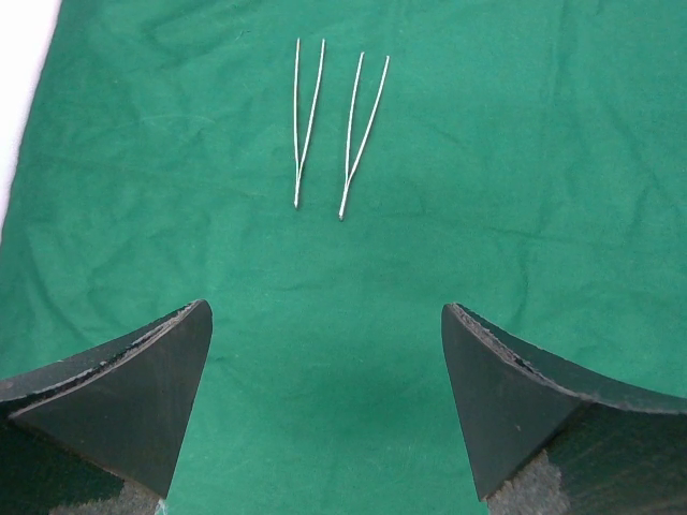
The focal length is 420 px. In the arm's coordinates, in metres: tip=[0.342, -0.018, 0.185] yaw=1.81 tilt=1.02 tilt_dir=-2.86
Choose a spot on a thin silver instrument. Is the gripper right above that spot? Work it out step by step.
Thin silver instrument: at (298, 160)
Going straight down, the gripper lands at: (351, 314)
Error right in the image: about -0.041 m
Error up in the image: about 0.118 m
Image right, in the arm's axes = (cos(yaw), sin(yaw)) = (cos(1.81), sin(1.81)) = (-0.237, 0.972)
Image up, in the arm's axes = (-sin(yaw), cos(yaw)) = (-0.972, -0.237)
Move = error right * image right + error up * image up = -0.041 * (-0.237, 0.972) + 0.118 * (-0.972, -0.237) = (-0.105, -0.068) m
Target = tip + move = (0.342, -0.018) + (-0.105, -0.068) = (0.237, -0.086) m
Length of the move = sqrt((-0.105)^2 + (-0.068)^2) = 0.125 m
Lined up (within 0.02 m)? 0.125 >= 0.02, so no
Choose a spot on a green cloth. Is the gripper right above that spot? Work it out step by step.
Green cloth: at (519, 190)
Going straight down, the gripper lands at: (351, 314)
Error right in the image: about 0.125 m
Error up in the image: about 0.093 m
Image right, in the arm's axes = (cos(yaw), sin(yaw)) = (cos(1.81), sin(1.81)) = (-0.237, 0.972)
Image up, in the arm's axes = (-sin(yaw), cos(yaw)) = (-0.972, -0.237)
Move = error right * image right + error up * image up = 0.125 * (-0.237, 0.972) + 0.093 * (-0.972, -0.237) = (-0.120, 0.099) m
Target = tip + move = (0.342, -0.018) + (-0.120, 0.099) = (0.222, 0.081) m
Length of the move = sqrt((-0.120)^2 + 0.099^2) = 0.156 m
Lined up (within 0.02 m)? 0.156 >= 0.02, so no
